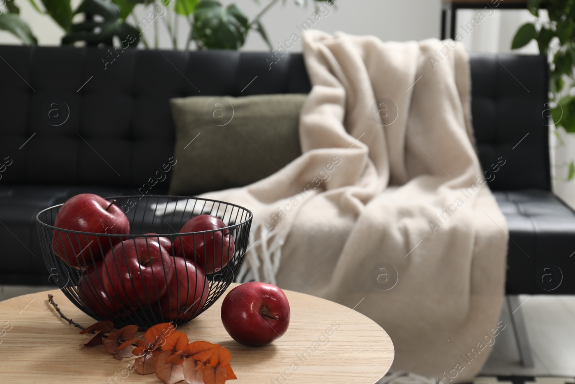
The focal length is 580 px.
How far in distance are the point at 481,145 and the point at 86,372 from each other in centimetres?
155

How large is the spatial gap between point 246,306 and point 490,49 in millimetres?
2815

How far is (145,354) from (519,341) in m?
1.18

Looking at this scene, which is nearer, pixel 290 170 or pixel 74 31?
pixel 290 170

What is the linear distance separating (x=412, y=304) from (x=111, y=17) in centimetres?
157

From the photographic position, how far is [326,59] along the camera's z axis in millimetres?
1893

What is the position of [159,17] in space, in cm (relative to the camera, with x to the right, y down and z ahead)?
(-72, -98, 328)

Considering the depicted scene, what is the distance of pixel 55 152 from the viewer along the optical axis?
1.89 metres

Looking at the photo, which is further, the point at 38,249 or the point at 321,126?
the point at 321,126

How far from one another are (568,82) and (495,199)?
1192 mm

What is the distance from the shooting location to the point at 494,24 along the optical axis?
10.0 feet

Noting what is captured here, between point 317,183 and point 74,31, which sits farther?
point 74,31

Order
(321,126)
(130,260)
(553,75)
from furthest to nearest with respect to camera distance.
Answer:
(553,75) > (321,126) > (130,260)

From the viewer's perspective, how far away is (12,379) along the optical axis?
567 millimetres

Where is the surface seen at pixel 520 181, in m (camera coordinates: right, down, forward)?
(0.74, -0.03, 1.83)

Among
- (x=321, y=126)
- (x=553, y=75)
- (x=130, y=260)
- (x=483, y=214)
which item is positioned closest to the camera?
(x=130, y=260)

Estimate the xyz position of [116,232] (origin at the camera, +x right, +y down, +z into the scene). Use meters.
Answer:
(-0.19, 0.05, 0.67)

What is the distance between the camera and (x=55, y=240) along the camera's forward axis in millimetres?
663

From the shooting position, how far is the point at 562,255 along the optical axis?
136 cm

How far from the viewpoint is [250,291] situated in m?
0.66

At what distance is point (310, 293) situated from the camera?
1439mm

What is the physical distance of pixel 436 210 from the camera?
1451mm

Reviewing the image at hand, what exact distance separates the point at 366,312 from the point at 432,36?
2.25 metres
